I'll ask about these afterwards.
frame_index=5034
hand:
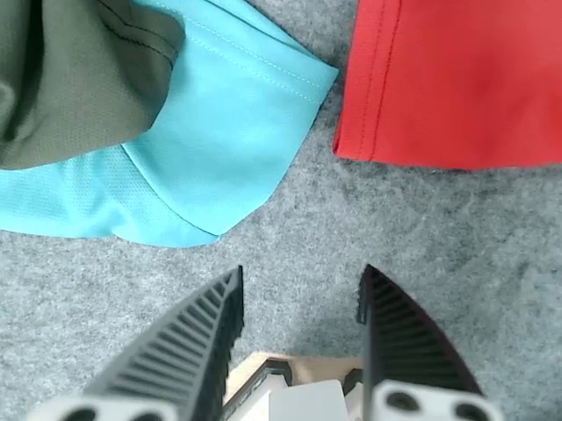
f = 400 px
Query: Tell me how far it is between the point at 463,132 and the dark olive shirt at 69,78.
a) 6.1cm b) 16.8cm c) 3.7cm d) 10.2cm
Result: b) 16.8cm
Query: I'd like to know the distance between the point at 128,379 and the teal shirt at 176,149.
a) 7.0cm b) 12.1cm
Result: b) 12.1cm
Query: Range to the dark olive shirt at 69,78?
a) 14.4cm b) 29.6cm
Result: a) 14.4cm
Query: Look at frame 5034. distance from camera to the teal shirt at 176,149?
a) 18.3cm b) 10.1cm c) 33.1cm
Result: a) 18.3cm
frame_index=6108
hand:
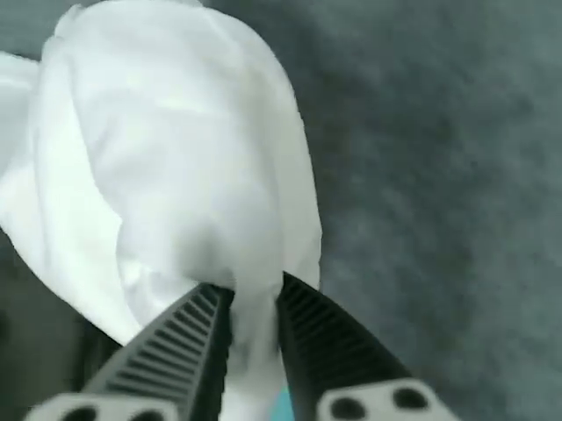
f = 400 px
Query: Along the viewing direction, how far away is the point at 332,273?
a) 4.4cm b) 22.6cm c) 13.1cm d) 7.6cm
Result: b) 22.6cm
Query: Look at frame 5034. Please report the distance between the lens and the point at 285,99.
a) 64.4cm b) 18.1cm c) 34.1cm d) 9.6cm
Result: b) 18.1cm
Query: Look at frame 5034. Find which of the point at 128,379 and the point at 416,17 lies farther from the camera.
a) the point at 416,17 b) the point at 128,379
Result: a) the point at 416,17
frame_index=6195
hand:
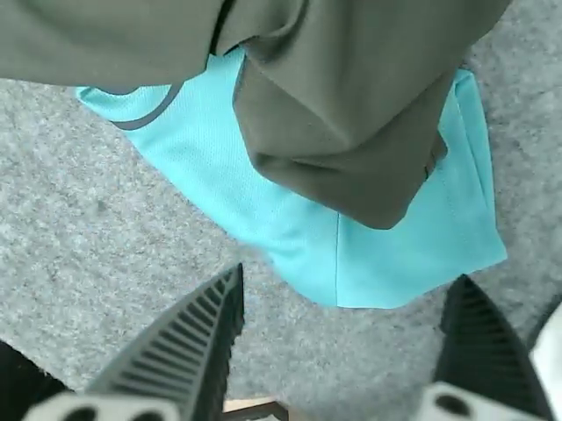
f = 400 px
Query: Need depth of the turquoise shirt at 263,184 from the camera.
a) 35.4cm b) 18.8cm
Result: b) 18.8cm
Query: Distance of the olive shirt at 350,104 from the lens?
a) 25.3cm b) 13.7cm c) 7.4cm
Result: b) 13.7cm
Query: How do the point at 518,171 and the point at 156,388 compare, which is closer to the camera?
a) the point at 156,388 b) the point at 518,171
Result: a) the point at 156,388
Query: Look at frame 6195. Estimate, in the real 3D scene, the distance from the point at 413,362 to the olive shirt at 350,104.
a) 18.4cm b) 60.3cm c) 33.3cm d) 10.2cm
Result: a) 18.4cm
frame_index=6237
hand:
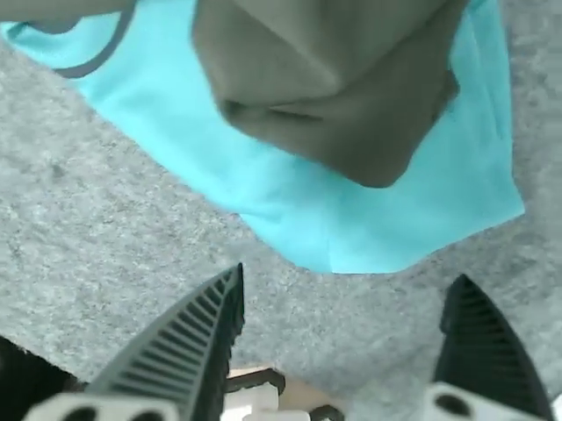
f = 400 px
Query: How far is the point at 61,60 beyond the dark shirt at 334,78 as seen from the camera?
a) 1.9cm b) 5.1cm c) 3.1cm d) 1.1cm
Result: c) 3.1cm
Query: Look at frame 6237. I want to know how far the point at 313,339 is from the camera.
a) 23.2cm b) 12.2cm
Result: a) 23.2cm
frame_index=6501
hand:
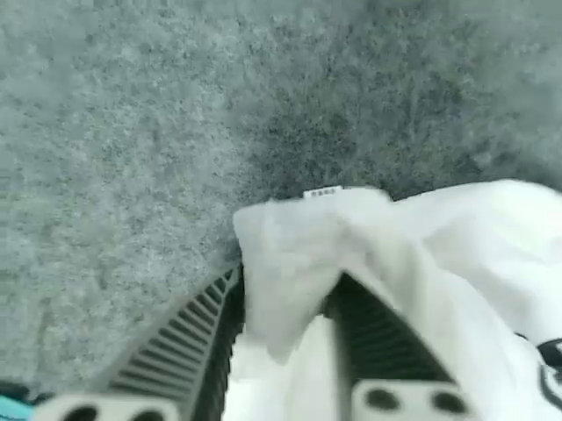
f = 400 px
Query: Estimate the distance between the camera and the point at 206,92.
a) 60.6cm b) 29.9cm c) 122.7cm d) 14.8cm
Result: d) 14.8cm
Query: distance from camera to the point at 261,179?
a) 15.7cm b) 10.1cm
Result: a) 15.7cm
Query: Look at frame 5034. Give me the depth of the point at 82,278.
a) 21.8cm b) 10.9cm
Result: a) 21.8cm
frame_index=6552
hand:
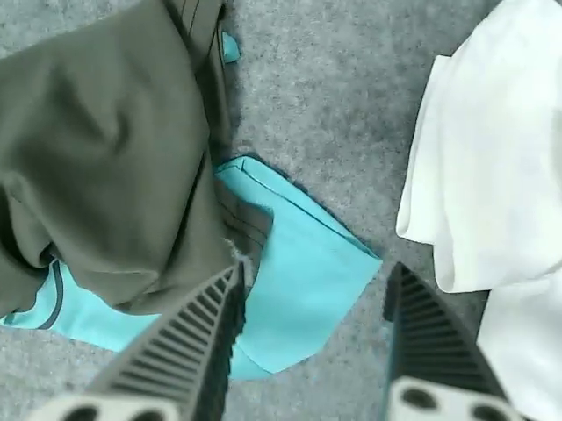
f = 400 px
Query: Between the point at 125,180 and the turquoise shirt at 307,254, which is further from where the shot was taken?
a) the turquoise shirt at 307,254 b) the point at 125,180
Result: a) the turquoise shirt at 307,254
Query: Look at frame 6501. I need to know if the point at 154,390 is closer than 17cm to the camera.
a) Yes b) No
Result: a) Yes
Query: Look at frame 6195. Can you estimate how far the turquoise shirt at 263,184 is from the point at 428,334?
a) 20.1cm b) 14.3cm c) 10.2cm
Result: b) 14.3cm
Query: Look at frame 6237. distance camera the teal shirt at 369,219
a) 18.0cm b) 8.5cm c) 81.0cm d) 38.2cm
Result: a) 18.0cm
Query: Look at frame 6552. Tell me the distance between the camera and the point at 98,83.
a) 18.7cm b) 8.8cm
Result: a) 18.7cm
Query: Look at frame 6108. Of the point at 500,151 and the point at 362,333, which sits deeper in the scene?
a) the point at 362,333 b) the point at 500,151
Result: b) the point at 500,151
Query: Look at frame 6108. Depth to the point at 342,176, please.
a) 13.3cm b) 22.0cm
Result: b) 22.0cm
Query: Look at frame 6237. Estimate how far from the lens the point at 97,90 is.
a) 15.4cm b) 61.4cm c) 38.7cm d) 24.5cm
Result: a) 15.4cm
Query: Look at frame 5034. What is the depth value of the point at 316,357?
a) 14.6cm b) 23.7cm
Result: b) 23.7cm
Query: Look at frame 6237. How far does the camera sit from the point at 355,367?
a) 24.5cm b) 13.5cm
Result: a) 24.5cm
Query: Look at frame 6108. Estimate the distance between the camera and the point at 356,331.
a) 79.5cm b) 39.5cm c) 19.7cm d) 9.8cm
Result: d) 9.8cm
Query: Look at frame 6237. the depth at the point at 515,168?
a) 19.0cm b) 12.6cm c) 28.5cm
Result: a) 19.0cm
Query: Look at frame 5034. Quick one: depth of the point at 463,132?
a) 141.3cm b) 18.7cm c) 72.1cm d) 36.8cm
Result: b) 18.7cm
